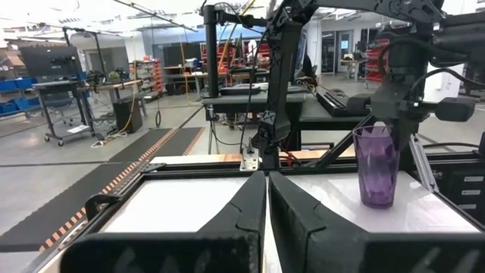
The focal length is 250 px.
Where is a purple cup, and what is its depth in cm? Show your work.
Location: (377, 164)
Edges: (373, 126), (383, 208)
Size in pixels = √((383 - 373)² + (208 - 126)²) = 83 px
Actual size ≈ 17.6 cm
Depth = focal length × actual size / size in pixels = 250 × 17.6 / 83 = 53.0 cm
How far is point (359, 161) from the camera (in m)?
0.514
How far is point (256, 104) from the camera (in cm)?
105.2
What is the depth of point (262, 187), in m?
0.085
